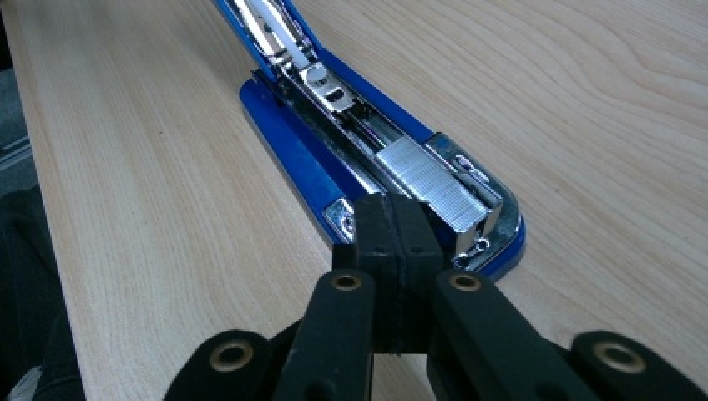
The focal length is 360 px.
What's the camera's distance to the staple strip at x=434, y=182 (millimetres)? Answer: 101
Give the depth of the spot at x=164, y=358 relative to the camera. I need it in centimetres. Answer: 12.0
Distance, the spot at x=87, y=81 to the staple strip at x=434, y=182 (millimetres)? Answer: 211
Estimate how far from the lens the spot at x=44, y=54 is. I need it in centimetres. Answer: 22.3
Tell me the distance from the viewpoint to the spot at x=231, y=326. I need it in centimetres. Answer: 12.3
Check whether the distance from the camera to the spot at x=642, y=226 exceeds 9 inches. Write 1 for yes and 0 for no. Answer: 0
